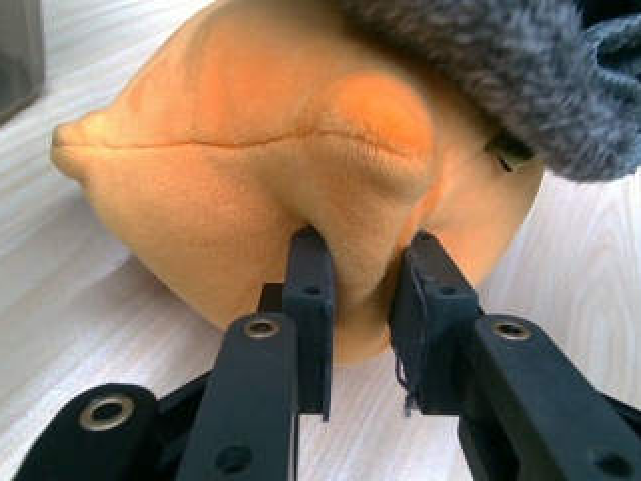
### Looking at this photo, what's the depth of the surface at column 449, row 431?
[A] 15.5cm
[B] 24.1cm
[A] 15.5cm

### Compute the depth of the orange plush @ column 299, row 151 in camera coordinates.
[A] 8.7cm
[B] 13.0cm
[A] 8.7cm

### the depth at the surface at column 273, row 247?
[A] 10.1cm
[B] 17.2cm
[A] 10.1cm

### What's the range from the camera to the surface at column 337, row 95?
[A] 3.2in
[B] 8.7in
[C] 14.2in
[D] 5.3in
[A] 3.2in

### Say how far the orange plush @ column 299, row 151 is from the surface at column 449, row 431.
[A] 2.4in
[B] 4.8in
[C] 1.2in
[B] 4.8in

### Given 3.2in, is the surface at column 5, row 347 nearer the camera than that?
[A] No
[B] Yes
[A] No

